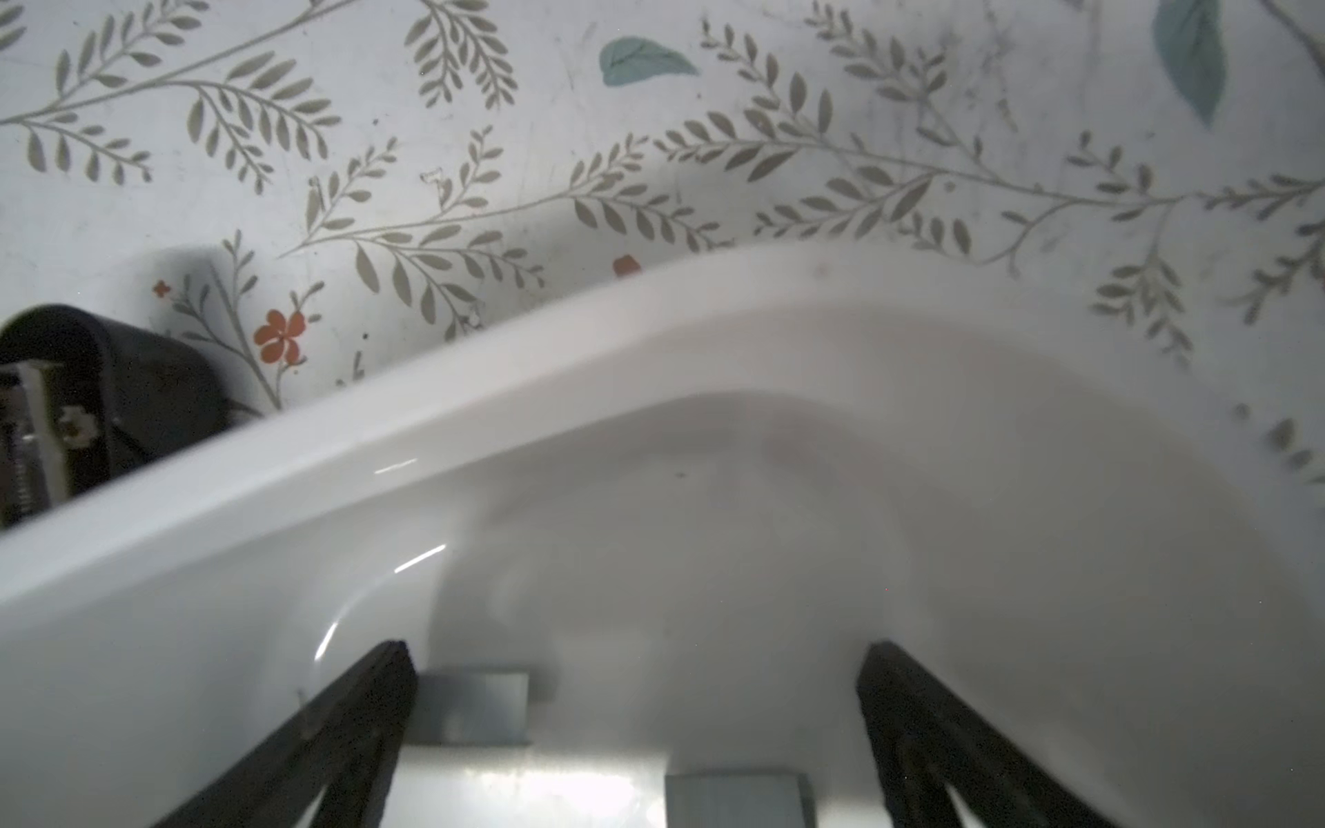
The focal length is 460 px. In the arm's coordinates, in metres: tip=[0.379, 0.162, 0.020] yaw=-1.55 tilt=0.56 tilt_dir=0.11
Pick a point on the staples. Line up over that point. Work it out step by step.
Staples: pixel (474, 705)
Going straight down, the gripper lands at: (634, 653)
Error right in the picture: about -0.034 m
Error up in the picture: about -0.010 m
Picture right, in the arm's axes = (cos(yaw), sin(yaw)) = (cos(-1.55), sin(-1.55)) = (0.021, -1.000)
Picture up, in the arm's axes = (-sin(yaw), cos(yaw)) = (1.000, 0.021)
Move = error right * picture right + error up * picture up = -0.034 * (0.021, -1.000) + (-0.010) * (1.000, 0.021) = (-0.011, 0.034) m
Goal = tip + move = (0.379, 0.162) + (-0.011, 0.034) = (0.368, 0.196) m
Length of the move = sqrt((-0.011)^2 + 0.034^2) = 0.036 m
Lined up before moving (within 0.02 m)? 0.036 >= 0.02, so no
